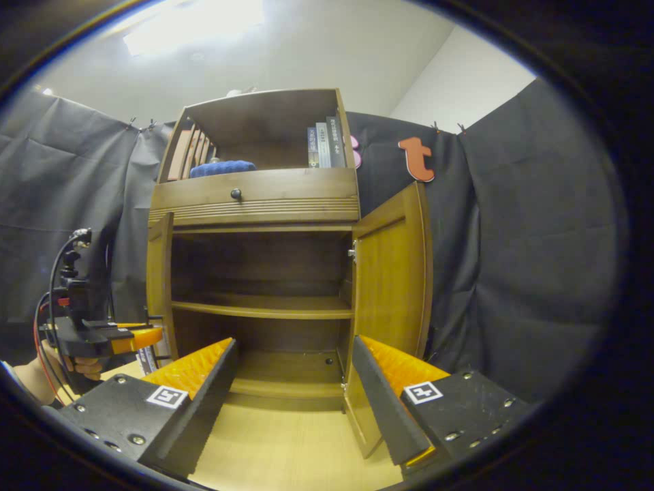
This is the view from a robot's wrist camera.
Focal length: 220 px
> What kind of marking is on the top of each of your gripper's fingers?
Each has a square black-and-white marker, like a printed code tag.
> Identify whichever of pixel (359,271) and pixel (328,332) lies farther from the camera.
Pixel (328,332)
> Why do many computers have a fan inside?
The fan moves air over the hot parts to keep them from overheating.
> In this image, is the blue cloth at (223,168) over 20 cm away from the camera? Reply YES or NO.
YES
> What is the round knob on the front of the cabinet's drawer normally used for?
It is used for pulling the drawer open and pushing it shut.
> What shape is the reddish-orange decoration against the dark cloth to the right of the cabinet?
It is shaped like a lowercase letter t.
